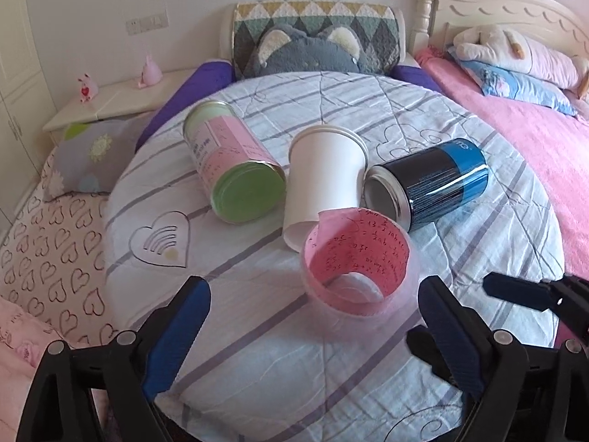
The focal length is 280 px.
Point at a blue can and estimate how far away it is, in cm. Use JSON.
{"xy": [413, 189], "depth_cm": 20.4}
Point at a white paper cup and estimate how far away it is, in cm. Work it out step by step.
Location: (327, 156)
Opposite edges: (287, 186), (361, 192)
Span in the image = √((361 − 287)² + (192 − 186)²) = 74 px
Physical span ≈ 5.8 cm
Depth = focal length × physical span ÷ span in the image = 280 × 5.8 ÷ 74 = 21.9 cm
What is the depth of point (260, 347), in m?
0.170
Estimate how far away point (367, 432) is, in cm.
13.2
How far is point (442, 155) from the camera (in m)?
0.225
